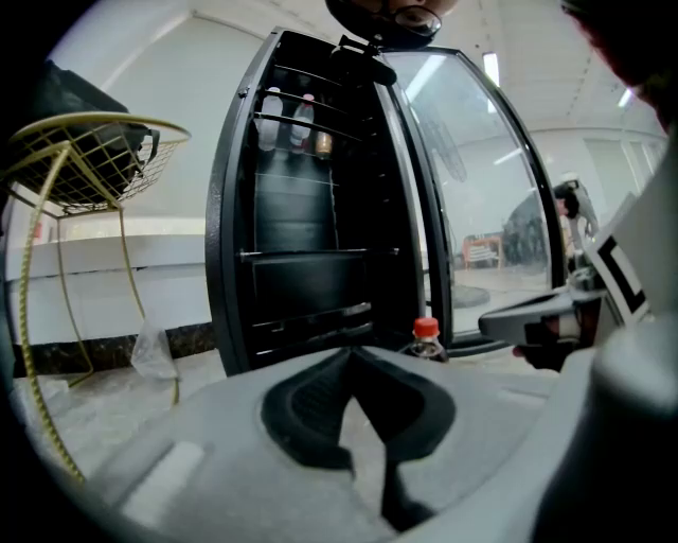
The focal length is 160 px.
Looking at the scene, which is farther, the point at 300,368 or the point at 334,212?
the point at 334,212

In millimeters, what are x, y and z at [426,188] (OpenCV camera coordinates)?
(157, -156, 268)

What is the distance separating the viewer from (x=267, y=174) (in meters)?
0.455

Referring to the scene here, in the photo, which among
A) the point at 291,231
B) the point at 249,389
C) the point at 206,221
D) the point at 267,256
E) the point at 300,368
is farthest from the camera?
the point at 291,231

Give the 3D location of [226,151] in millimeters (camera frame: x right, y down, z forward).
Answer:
(-156, -156, 154)

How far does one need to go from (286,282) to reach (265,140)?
46.6 cm

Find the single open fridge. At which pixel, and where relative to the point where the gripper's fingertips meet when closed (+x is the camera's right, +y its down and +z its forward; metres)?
[306,211], offset (-0.137, -0.252, 0.414)

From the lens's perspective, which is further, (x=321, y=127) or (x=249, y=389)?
(x=321, y=127)

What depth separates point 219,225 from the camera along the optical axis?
15.5 cm

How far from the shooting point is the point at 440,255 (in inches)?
10.62

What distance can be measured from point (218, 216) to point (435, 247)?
336 millimetres

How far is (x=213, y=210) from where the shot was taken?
5.95 inches

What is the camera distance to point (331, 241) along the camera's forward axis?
0.561 m

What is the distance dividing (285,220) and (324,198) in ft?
0.546

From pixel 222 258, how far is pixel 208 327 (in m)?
0.494

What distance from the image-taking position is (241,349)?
0.160 meters

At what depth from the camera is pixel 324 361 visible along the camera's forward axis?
88 millimetres

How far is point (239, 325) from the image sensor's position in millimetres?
162
